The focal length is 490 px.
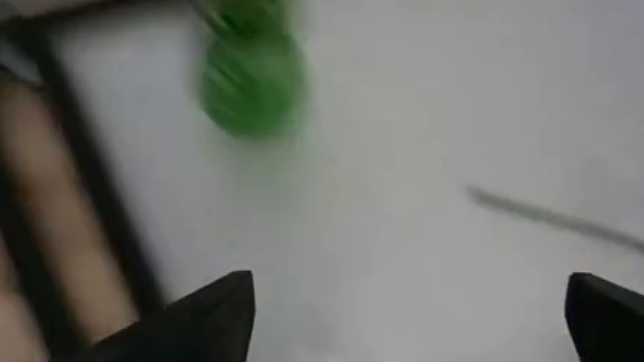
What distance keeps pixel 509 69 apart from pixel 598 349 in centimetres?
36.6

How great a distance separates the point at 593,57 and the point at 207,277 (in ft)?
1.26

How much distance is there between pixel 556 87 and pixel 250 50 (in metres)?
0.28

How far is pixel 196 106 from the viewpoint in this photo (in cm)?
37.0

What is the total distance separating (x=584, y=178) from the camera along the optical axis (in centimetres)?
39.6

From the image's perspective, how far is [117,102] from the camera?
0.36 meters

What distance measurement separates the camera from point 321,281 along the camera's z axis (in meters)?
0.35

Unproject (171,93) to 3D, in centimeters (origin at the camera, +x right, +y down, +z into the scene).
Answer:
(-10.8, -6.3, 37.1)

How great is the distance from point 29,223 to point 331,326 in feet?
0.68

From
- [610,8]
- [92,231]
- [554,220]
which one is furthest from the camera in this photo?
[610,8]

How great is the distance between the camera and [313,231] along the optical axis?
359 mm

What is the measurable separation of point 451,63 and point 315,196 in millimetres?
164

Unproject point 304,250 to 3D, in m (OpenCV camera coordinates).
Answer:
(-0.012, 0.051, 0.354)

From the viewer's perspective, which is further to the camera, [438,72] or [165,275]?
[438,72]

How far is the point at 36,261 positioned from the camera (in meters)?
0.32

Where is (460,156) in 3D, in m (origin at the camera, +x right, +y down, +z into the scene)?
(0.113, -0.020, 0.387)

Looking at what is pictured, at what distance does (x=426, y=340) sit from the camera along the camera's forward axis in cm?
34.8

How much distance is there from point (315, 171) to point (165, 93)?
12.2cm

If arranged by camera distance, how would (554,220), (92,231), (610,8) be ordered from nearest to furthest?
(92,231) → (554,220) → (610,8)

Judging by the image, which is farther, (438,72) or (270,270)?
(438,72)

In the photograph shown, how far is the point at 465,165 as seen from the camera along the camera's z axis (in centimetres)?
38.6

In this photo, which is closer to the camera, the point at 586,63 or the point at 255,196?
the point at 255,196

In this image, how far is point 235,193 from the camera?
35.9cm
